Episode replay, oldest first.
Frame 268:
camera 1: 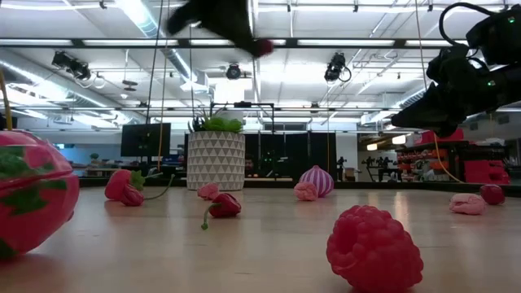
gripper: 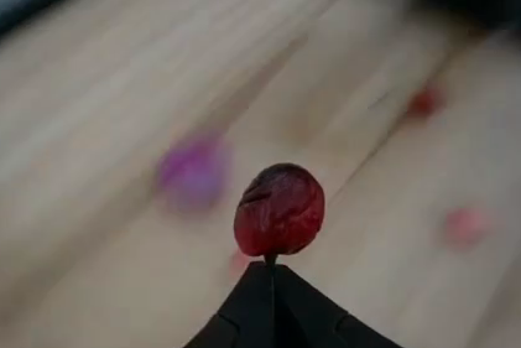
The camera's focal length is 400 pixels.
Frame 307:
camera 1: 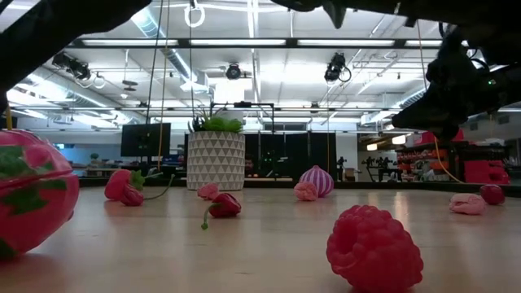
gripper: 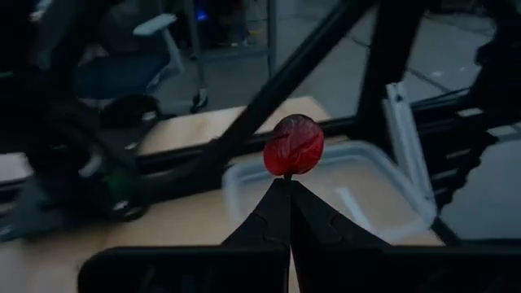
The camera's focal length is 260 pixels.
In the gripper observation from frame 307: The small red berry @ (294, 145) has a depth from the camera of 10.4 centimetres.
